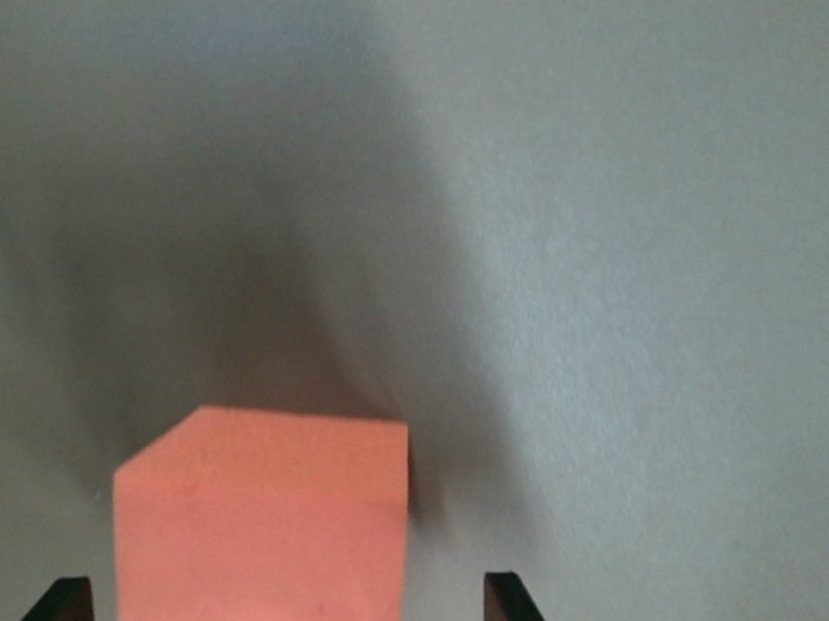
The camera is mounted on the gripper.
required gripper move to reach the orange block at (259, 573) - left 0.2 in, up 0.8 in, back 1.3 in
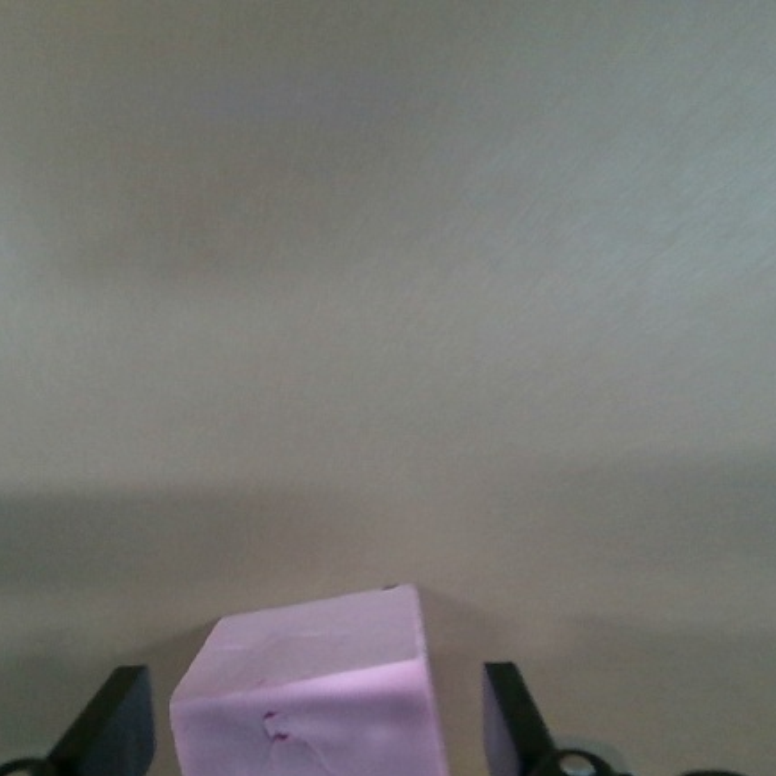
required gripper move to reach the pink block at (316, 734) - left 0.0 in, down 0.5 in, back 0.1 in
